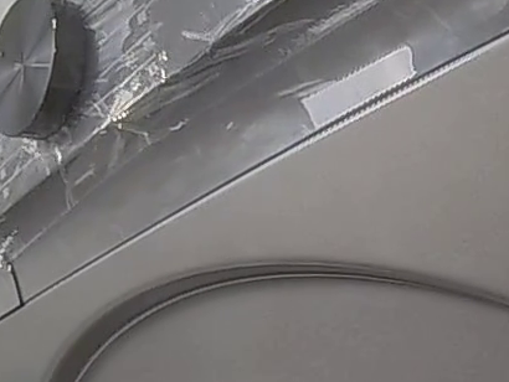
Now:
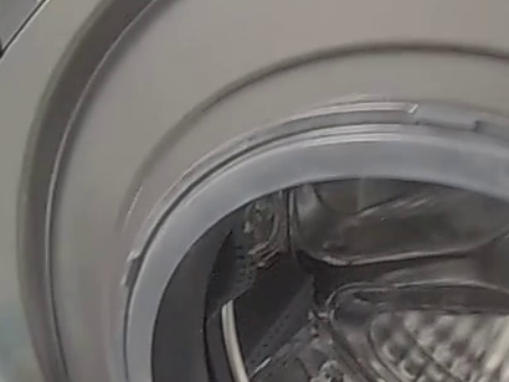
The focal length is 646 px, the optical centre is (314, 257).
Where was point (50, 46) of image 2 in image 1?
[65, 318]
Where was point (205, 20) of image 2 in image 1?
[209, 336]
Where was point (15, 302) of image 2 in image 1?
out of view
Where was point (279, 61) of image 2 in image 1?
out of view
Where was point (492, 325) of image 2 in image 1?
out of view
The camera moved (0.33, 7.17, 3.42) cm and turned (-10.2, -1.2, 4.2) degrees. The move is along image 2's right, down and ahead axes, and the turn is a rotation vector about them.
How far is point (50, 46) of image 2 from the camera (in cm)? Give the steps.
Match in image 1: (65, 318)
Lens distortion: too large to triangulate
Depth: about 25.0 cm
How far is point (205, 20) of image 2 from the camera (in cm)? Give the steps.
Match in image 1: (209, 336)
Lens distortion: too large to triangulate
Depth: about 21.6 cm
